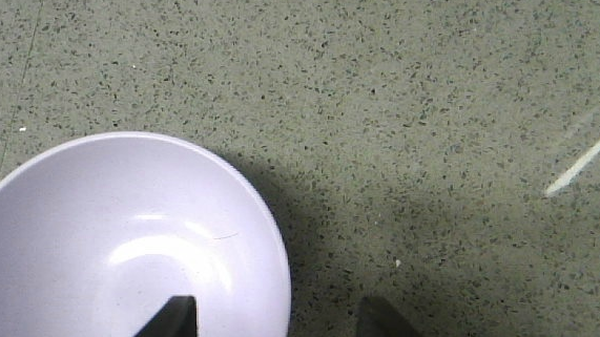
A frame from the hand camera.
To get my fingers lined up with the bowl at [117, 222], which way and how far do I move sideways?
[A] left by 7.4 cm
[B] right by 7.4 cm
[A] left by 7.4 cm
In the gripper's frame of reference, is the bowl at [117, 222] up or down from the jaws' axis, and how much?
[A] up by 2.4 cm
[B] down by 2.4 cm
[B] down by 2.4 cm
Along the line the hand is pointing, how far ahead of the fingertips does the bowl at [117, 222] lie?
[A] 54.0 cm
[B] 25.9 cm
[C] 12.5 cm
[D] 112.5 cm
[C] 12.5 cm
